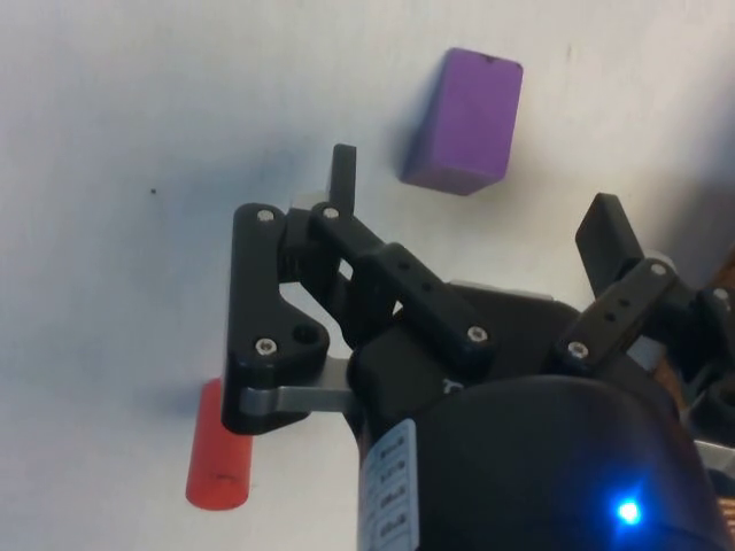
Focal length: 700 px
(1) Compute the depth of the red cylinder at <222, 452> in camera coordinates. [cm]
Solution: 32.9 cm
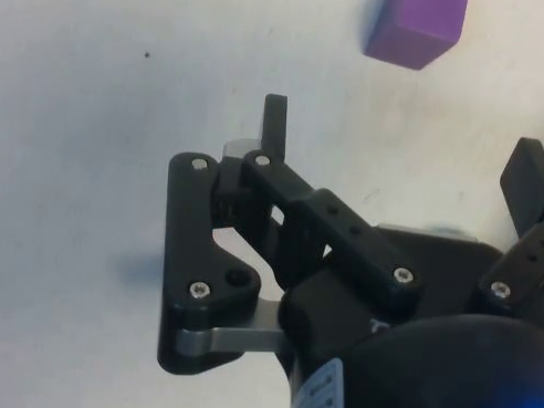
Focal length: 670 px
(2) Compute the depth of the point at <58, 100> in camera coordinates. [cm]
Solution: 33.3 cm
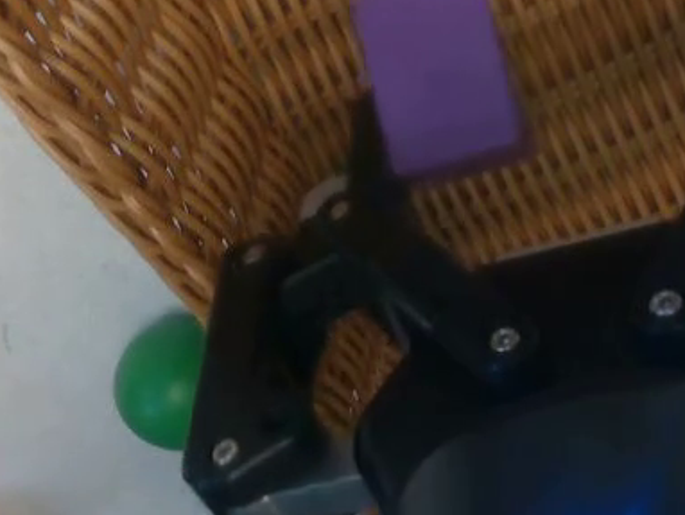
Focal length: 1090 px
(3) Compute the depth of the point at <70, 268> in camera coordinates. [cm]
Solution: 36.3 cm
